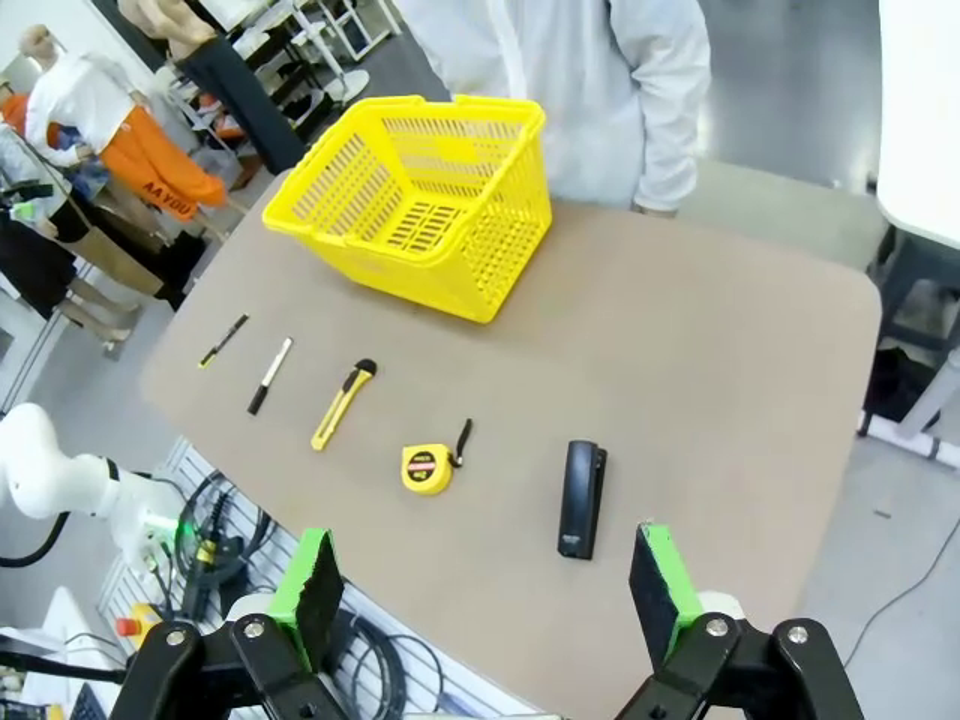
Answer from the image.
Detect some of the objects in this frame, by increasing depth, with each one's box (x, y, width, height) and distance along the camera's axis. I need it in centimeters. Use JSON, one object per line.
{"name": "black stapler", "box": [558, 441, 50, 119], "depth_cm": 52.3}
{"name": "yellow tape measure", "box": [402, 418, 70, 77], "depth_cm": 62.2}
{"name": "yellow utility knife", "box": [310, 358, 66, 94], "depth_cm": 74.3}
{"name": "yellow plastic basket", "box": [262, 96, 290, 226], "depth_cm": 84.6}
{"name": "mannequin", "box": [21, 26, 209, 212], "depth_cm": 180.7}
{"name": "mannequin", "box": [118, 0, 188, 174], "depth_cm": 199.2}
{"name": "orange pants", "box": [99, 106, 127, 114], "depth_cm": 212.3}

